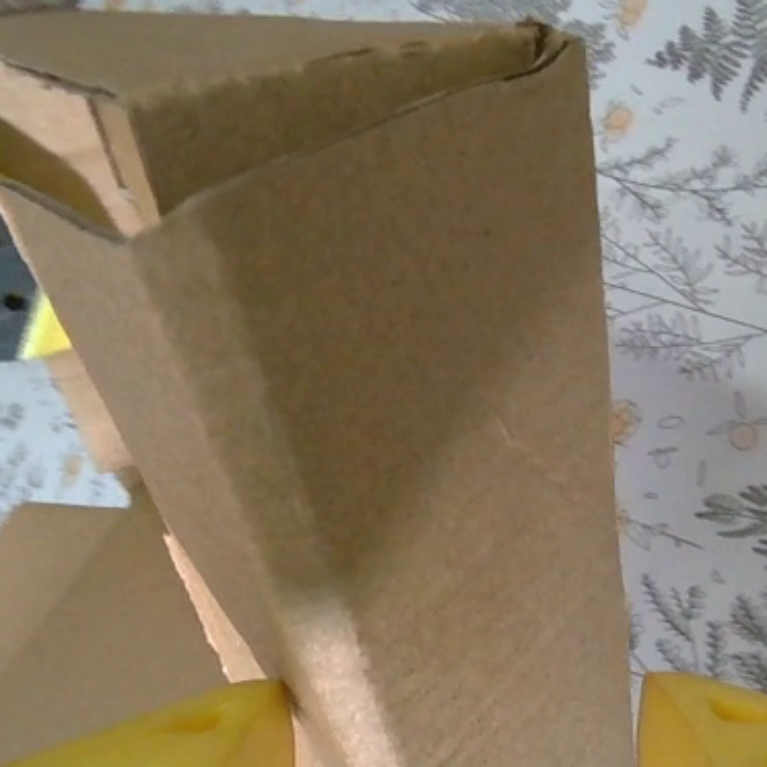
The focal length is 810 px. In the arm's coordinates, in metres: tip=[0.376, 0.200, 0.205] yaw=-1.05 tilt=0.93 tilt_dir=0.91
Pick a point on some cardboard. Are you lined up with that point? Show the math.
Cardboard: pixel (306, 234)
Where the gripper would land if lowered vertically: (465, 714)
Offset right in the image ≈ 0.011 m (as if seen from straight overhead; perspective puts the point's pixel left of the landing spot)
Offset up in the image ≈ 0.033 m
Image right, in the arm's axes = (cos(yaw), sin(yaw)) = (cos(-1.05), sin(-1.05)) = (0.498, -0.867)
Image up, in the arm's axes = (-sin(yaw), cos(yaw)) = (0.867, 0.498)
Move = offset right × image right + offset up × image up = 0.011 × (0.498, -0.867) + 0.033 × (0.867, 0.498) = (0.034, 0.007) m
New position = tip + move = (0.376, 0.200) + (0.034, 0.007) = (0.410, 0.207) m
Length of the move = √(0.034² + 0.007²) = 0.035 m
Lined up (within 0.02 m)? 0.035 ≥ 0.02, so no
